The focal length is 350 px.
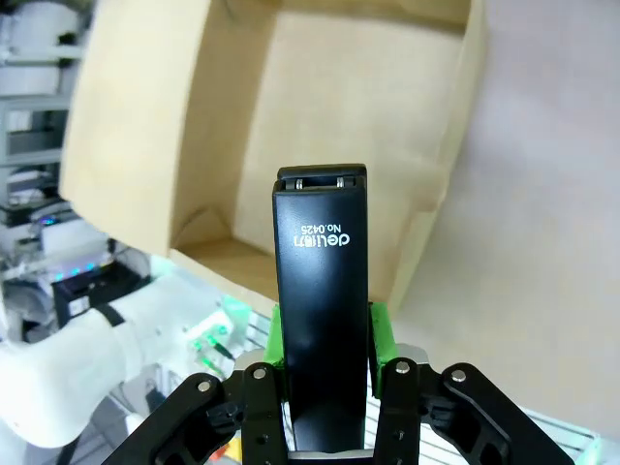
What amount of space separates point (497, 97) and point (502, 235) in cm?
10.2

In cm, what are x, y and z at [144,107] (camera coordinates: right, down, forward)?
(-13.4, -10.8, 25.4)

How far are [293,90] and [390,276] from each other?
0.581 feet

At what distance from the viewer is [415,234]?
0.190 metres

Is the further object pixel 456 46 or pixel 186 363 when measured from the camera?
pixel 186 363

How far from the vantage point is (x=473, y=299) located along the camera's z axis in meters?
0.258

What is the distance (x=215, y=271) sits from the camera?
263 mm

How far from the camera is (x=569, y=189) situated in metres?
0.205

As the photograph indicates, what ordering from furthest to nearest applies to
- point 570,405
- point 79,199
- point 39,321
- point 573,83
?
1. point 39,321
2. point 79,199
3. point 570,405
4. point 573,83

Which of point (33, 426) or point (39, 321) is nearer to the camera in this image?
point (33, 426)

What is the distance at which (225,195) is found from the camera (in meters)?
0.317

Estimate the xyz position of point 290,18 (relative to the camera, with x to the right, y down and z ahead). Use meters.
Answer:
(-0.017, -0.194, 0.269)

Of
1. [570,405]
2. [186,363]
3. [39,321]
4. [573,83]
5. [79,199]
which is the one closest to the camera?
[573,83]

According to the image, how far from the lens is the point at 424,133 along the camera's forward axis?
0.245 m

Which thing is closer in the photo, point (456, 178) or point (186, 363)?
point (456, 178)

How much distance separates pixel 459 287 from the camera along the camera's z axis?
261 mm

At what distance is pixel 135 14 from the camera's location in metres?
0.244

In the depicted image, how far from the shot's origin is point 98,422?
2.714 metres

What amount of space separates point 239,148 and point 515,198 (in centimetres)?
23.5

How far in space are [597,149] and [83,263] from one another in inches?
91.36

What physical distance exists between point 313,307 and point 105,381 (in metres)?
0.398

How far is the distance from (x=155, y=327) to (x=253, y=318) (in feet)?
0.514

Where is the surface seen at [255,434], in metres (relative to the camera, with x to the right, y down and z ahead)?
(-0.014, 0.049, 0.080)
